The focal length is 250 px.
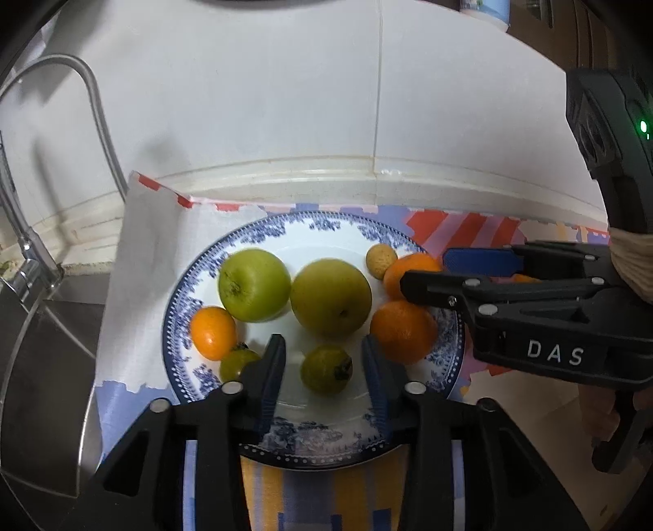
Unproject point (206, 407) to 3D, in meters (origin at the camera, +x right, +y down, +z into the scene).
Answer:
(-0.036, 0.040, 0.064)

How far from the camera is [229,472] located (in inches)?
1.66

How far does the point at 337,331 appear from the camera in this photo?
144 millimetres

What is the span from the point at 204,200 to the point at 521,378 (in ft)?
1.100

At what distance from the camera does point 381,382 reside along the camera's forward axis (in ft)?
0.262

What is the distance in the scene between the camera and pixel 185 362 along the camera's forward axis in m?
0.140

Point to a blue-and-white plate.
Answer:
[227, 250]

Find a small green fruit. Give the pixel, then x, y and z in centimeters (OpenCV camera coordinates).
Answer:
[327,370], at (0.2, 4.7, 12.1)

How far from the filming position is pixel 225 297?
0.497 feet

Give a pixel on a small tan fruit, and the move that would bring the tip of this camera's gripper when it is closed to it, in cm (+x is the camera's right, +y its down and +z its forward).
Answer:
(380, 261), offset (4.4, -4.7, 5.7)

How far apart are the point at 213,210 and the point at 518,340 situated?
0.265 metres

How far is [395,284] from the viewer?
0.159m

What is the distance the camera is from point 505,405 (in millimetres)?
123

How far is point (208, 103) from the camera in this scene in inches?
7.30

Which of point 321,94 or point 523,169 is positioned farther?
point 523,169

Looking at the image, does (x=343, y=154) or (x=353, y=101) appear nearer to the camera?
(x=353, y=101)

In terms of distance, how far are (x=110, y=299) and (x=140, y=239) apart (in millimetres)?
56

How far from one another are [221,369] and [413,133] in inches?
10.55

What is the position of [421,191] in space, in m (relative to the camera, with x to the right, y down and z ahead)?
(0.109, -0.096, 0.252)

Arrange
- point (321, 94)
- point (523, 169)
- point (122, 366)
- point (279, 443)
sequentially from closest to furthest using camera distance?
point (279, 443) → point (122, 366) → point (321, 94) → point (523, 169)
